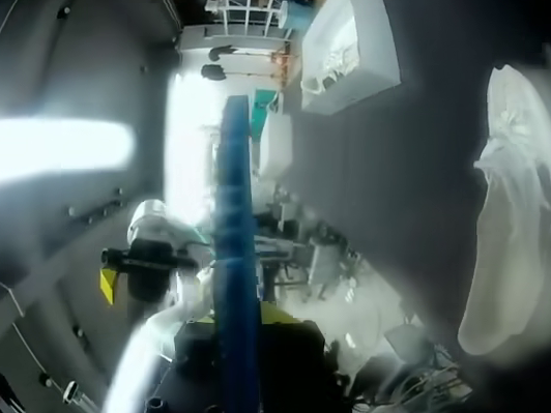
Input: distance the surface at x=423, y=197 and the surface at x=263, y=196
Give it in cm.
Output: ~426.0 centimetres
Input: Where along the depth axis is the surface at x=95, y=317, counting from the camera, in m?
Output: ~2.095 metres
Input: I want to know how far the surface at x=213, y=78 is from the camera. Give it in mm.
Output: ~3935 millimetres
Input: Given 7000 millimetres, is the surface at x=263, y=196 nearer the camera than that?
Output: yes
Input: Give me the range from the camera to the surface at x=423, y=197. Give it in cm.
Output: ~31.2 centimetres
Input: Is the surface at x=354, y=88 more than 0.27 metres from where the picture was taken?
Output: yes
